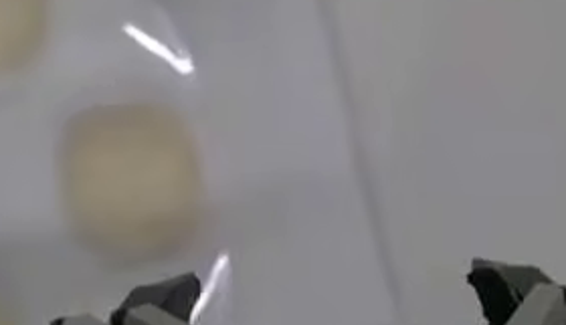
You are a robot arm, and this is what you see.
depth of the baozi at (130, 176)
Answer:
It's 397 mm away.
Along the viewing direction, how far away is pixel (182, 164)?
Answer:
Its depth is about 428 mm.
Between pixel (239, 305) and pixel (385, 200), which is further from where the shot was taken?
Answer:
Pixel (385, 200).
Along the viewing direction, how far away is pixel (461, 158)?
Answer:
It's roughly 498 mm from the lens.
Compute the norm of the vector from pixel (25, 87) to pixel (461, 158).
Answer:
Estimated: 309 mm.
Camera distance of pixel (411, 237)?
Answer:
Pixel (411, 237) sits about 534 mm away.
